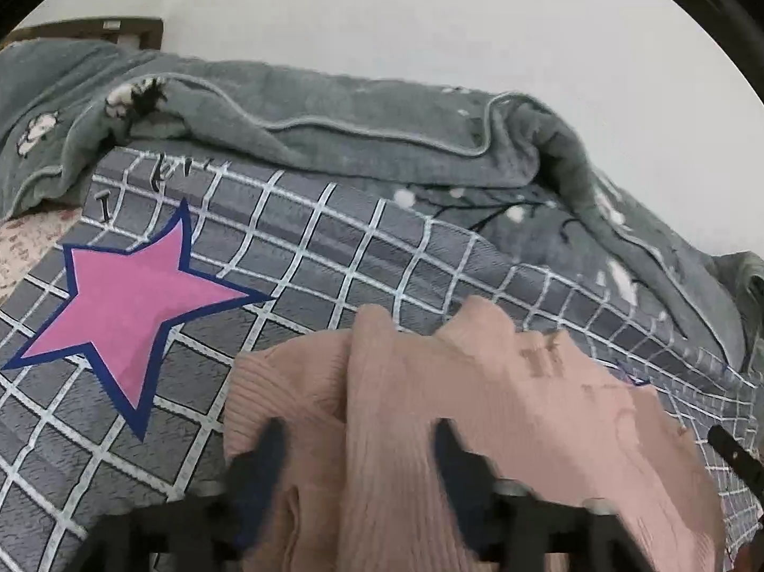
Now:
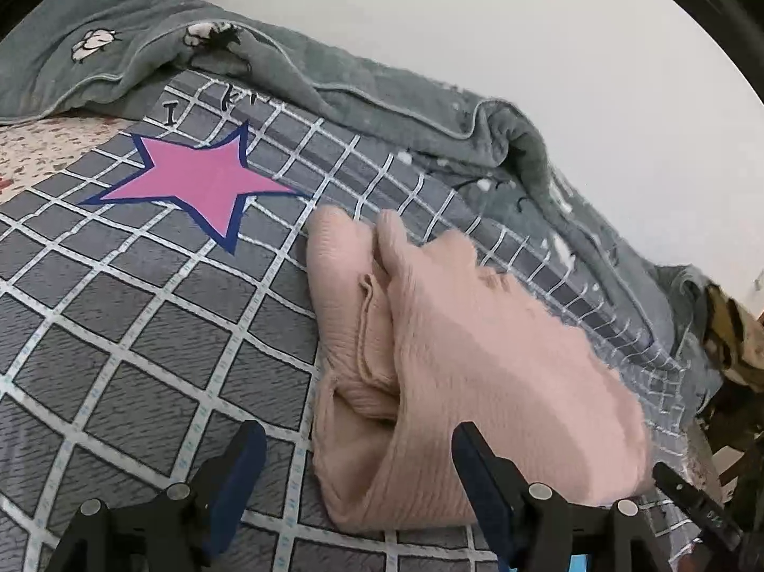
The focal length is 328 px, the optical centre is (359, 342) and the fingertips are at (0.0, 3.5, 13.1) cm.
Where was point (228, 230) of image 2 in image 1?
[141, 395]
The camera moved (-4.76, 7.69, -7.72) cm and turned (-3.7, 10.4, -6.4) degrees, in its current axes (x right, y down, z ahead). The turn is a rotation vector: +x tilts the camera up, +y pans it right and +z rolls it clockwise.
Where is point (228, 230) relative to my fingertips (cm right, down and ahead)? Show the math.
Same point in image 1: (141, 395)
Lens distortion: too large to triangulate
Depth ~ 19.0 cm
Right of the camera ~ -8.5 cm
Down from the camera ~ -7.2 cm
From the fingertips = (right, down, depth) - fingertips = (-8.5, -7.2, 19.0) - (0.0, 3.5, 13.1) = (-8.5, -10.7, 5.9) cm
Would closing now pinch that exact spot? no
